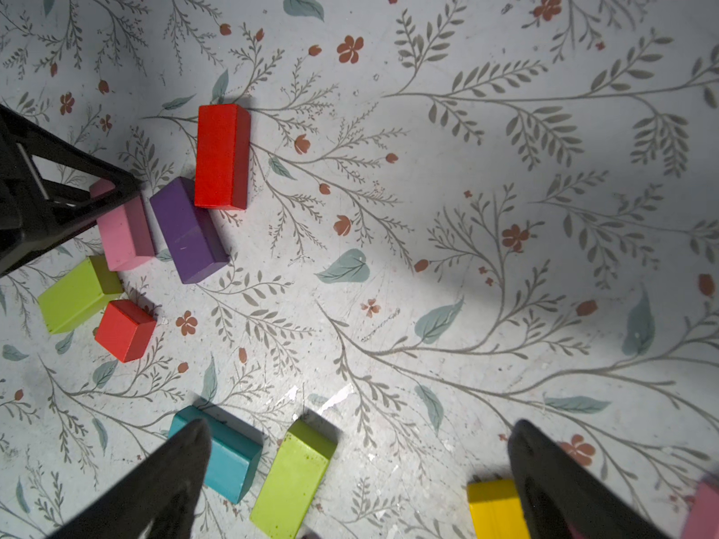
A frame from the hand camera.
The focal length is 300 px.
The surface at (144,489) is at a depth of 0.070 metres.
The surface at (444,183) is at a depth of 0.171 metres.
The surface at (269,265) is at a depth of 0.198 metres.
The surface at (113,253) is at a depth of 0.210 metres.
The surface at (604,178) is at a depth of 0.151 metres.
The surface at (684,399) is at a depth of 0.144 metres.
